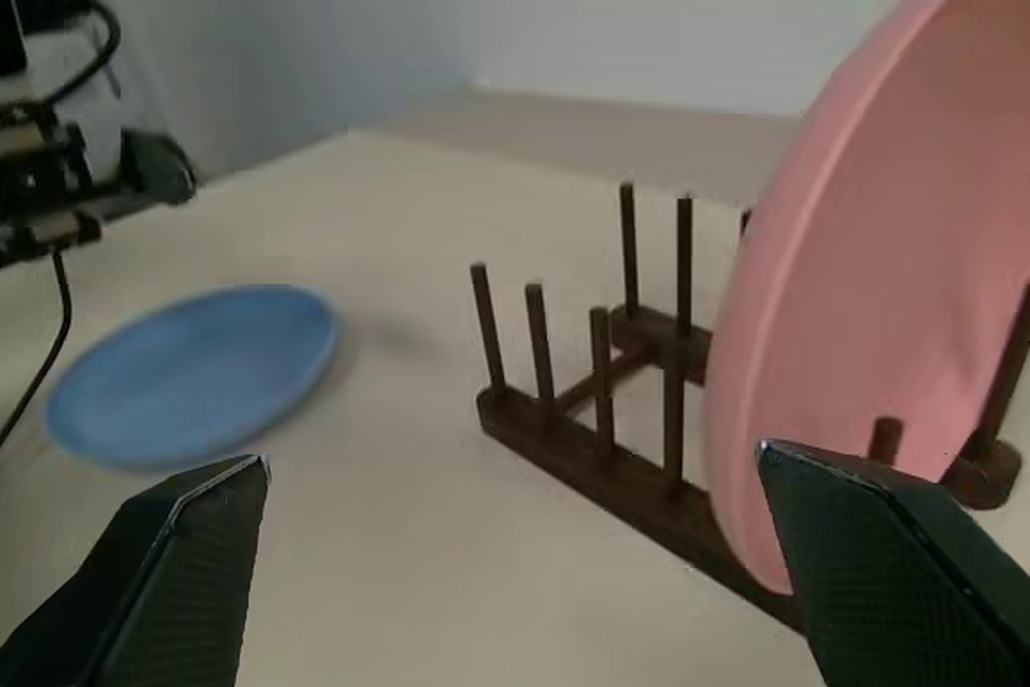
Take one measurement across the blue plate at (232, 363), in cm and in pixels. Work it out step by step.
Actual size ≈ 18.2 cm
Opposite edges: (54, 439), (334, 321)
Size in pixels = √((334 - 54)² + (439 - 321)²) = 304 px
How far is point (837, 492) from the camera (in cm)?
8.3
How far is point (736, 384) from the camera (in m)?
0.157
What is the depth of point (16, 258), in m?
0.289
